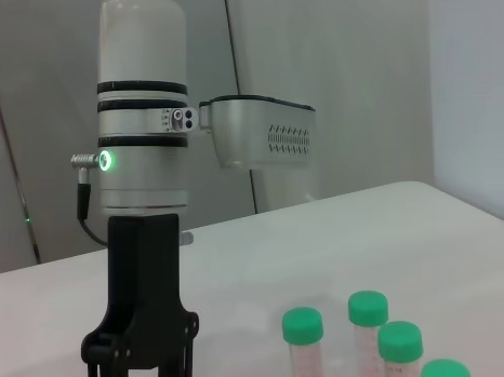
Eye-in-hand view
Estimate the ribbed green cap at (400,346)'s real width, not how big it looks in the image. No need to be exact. Around 2 centimetres, I'd say.
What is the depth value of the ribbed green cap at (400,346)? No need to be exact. Depth: 28 centimetres.
